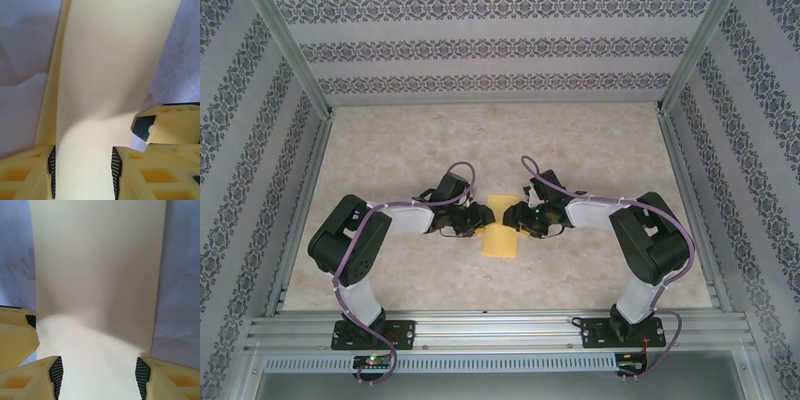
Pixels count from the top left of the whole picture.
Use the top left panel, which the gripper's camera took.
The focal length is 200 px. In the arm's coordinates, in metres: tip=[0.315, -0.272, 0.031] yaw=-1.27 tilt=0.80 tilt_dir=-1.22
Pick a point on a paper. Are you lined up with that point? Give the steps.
Paper: at (117, 52)
Going straight down, the gripper lands at: (64, 139)
Gap right in the image: about 0.040 m
Gap up in the image: about 0.040 m
Image right, in the arm's axes = (cos(yaw), sin(yaw)) = (cos(-1.27), sin(-1.27)) = (0.296, -0.955)
Image up, in the arm's axes = (-sin(yaw), cos(yaw)) = (0.955, 0.296)
Move = gap right * image right + gap up * image up = 0.040 * (0.296, -0.955) + 0.040 * (0.955, 0.296) = (0.050, -0.026) m
New position = tip + move = (0.315, -0.272) + (0.050, -0.026) = (0.365, -0.298) m
Length of the move = sqrt(0.050^2 + (-0.026)^2) = 0.056 m
Lined up (within 0.02 m)? 0.056 >= 0.02, so no
